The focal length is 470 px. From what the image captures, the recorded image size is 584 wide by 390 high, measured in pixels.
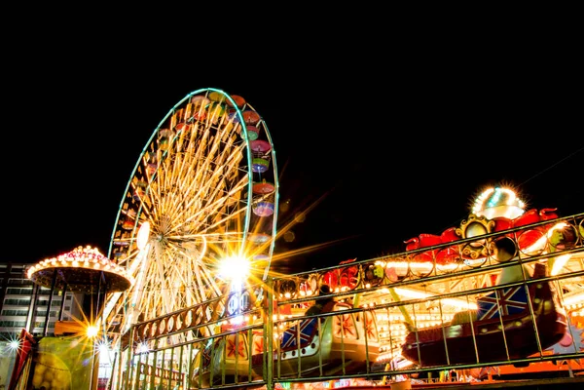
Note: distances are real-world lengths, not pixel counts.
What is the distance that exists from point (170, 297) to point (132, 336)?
21.6 ft

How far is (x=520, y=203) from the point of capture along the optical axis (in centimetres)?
953

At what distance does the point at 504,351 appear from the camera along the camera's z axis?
353 cm

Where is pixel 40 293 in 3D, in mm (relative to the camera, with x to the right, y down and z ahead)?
(-36948, 14508, 69188)

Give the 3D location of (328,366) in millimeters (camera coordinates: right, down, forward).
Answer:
(327, 1528, 4215)

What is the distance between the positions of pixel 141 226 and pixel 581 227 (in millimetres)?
11800

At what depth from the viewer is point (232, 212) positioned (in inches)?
512

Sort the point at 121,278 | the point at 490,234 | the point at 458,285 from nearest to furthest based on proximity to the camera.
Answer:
the point at 490,234 < the point at 458,285 < the point at 121,278

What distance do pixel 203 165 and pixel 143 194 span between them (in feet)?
8.66

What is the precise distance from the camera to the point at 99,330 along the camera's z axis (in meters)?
12.8

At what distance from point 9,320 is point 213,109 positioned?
69571 mm

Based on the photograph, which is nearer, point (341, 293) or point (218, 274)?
point (341, 293)

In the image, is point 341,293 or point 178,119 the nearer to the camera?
point 341,293

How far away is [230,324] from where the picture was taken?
6672 mm

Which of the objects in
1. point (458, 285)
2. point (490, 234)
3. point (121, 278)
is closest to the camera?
point (490, 234)

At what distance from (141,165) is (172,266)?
13.6 ft

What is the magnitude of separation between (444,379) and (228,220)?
22.1 feet

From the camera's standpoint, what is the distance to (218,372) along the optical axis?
5.09m

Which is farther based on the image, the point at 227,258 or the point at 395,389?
the point at 227,258

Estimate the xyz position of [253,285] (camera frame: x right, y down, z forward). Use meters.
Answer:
(-0.36, 0.85, 4.45)

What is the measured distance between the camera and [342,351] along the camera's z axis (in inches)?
149

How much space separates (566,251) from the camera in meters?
3.03

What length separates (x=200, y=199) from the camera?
13.0 meters
